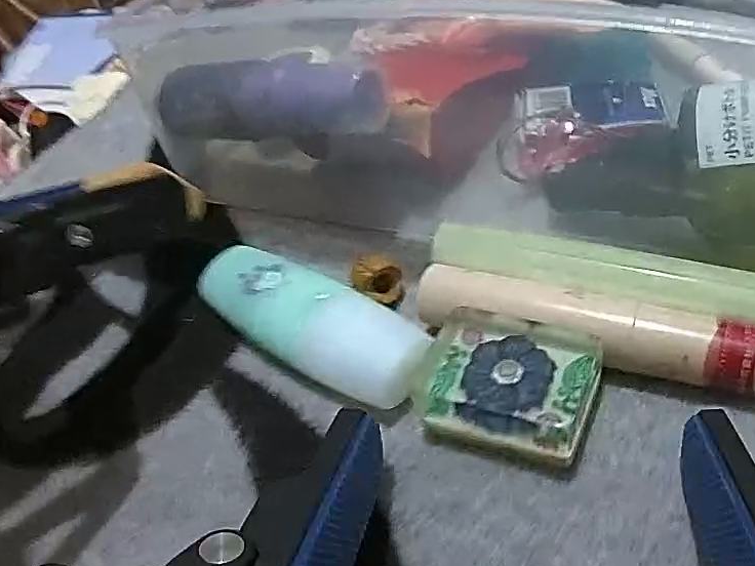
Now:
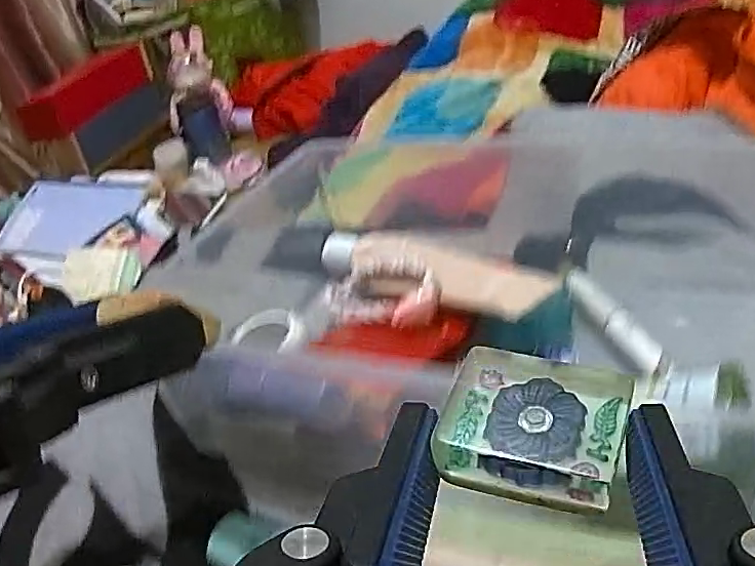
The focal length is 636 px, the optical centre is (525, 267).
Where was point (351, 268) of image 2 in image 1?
[387, 12]
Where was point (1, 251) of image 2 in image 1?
[5, 88]
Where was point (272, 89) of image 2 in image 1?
out of view
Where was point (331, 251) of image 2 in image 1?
out of view
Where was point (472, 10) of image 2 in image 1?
out of view
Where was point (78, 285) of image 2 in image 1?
[84, 111]
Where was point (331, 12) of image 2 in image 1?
out of view
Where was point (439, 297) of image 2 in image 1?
[494, 23]
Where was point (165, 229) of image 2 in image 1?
hidden
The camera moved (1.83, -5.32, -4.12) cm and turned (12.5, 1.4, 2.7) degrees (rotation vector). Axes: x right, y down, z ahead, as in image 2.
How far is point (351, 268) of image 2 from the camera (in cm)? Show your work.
Match in image 1: (387, 12)
Lens distortion: too large to triangulate
Depth ≈ 32.8 cm
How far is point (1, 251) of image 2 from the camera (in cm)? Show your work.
Match in image 1: (5, 88)
Lens distortion: too large to triangulate
Depth ≈ 72.8 cm
